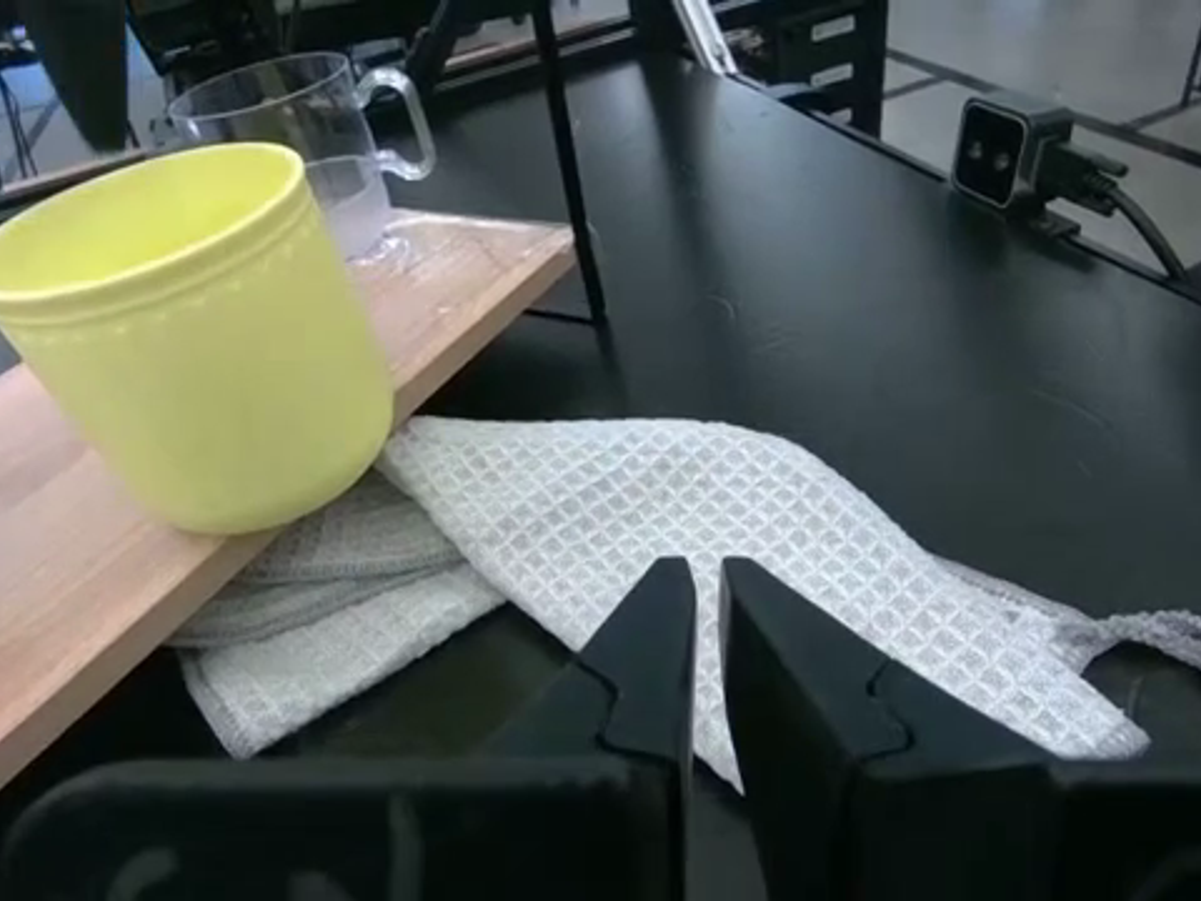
Does the bright yellow handled mug fit in 200 mm of space side to side? (Y/N)
Answer: Y
Camera-to-bright yellow handled mug range? Answer in millimeters. No need to be exact.
Answer: 194 mm from the camera.
Distance between the cloth at (561,501) and the bright yellow handled mug at (161,286) please
Answer in millimeters. No need to be exact.
Answer: About 128 mm.
